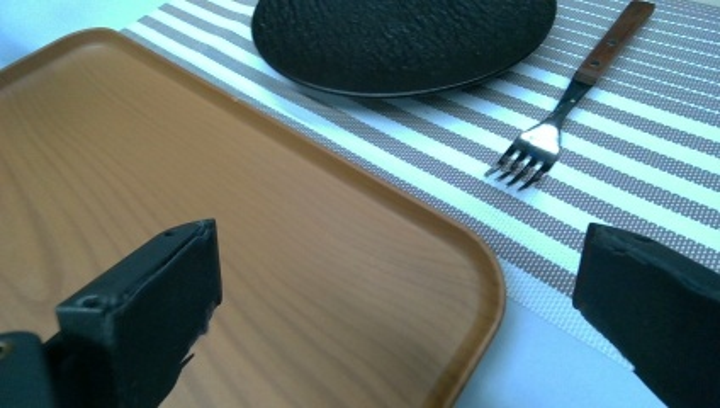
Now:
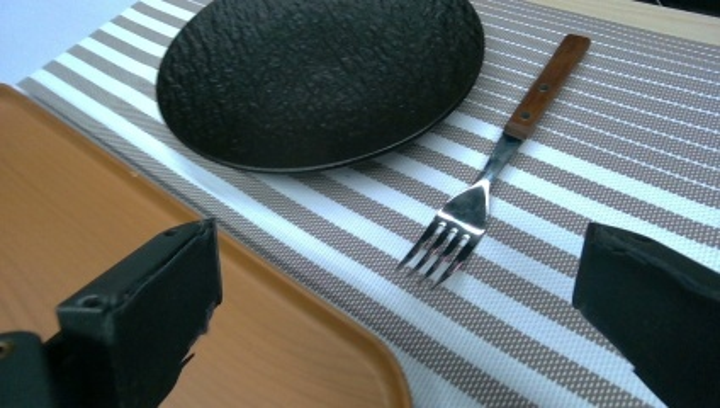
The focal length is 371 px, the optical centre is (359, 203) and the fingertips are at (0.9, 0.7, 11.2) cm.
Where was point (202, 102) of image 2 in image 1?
[292, 46]
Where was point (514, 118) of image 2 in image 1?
[585, 66]
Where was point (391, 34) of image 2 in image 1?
out of view
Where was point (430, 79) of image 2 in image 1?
[504, 31]
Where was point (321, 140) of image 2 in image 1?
[405, 77]
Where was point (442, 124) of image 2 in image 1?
[513, 73]
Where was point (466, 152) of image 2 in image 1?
[536, 96]
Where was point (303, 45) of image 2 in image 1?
[379, 5]
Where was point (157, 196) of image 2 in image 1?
[255, 121]
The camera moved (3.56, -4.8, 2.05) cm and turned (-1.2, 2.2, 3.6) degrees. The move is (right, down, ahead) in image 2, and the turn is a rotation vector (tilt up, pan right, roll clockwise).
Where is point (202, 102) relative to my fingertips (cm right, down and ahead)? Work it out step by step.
Same point in image 1: (292, 46)
Lens distortion: small
Without the rotation = (292, 46) rotated by (1.2, -2.2, -3.6) degrees = (266, 40)
Shift in x = 266 - 202 = 64 px
Pixels from centre = 266 - 359 = -93 px
Depth = (focal length × move right - pixels from centre × move ahead) / shift = (371 × 3.56 - (-93) × 2.05) / 64 = (1320.76 - (-190.65)) / 64 = 1511.41 / 64 = 23.6 cm
Right of the camera = (x - centre x) × depth / focal length = (202 - 359) × 23.6 / 371 = -10.0 cm
Down from the camera = (y - centre y) × depth / focal length = (102 - 203) × 23.6 / 371 = -6.4 cm
From the fingertips = (right, down, depth) - fingertips = (-10.0, -6.4, 23.6) - (0.9, 0.7, 11.2) = (-10.9, -7.1, 12.4) cm
Would closing now pinch that exact spot? no
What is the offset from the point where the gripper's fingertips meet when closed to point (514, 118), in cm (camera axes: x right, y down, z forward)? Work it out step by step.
Same point in image 1: (585, 66)
Lens distortion: small
Without the rotation = (585, 66) rotated by (1.2, -2.2, -3.6) degrees = (559, 47)
Shift in y = 47 - 118 = -71 px
Pixels from centre = 47 - 203 = -156 px
Depth = (focal length × move down - pixels from centre × move ahead) / shift = (371 × (-4.8) - (-156) × 2.05) / (-71) = (-1780.8 - (-319.8)) / (-71) = -1461 / (-71) = 20.6 cm
Right of the camera = (x - centre x) × depth / focal length = (514 - 359) × 20.6 / 371 = 8.6 cm
Down from the camera = (y - centre y) × depth / focal length = (118 - 203) × 20.6 / 371 = -4.7 cm
From the fingertips = (right, down, depth) - fingertips = (8.6, -4.7, 20.6) - (0.9, 0.7, 11.2) = (7.7, -5.4, 9.4) cm
Would closing now pinch that exact spot? no
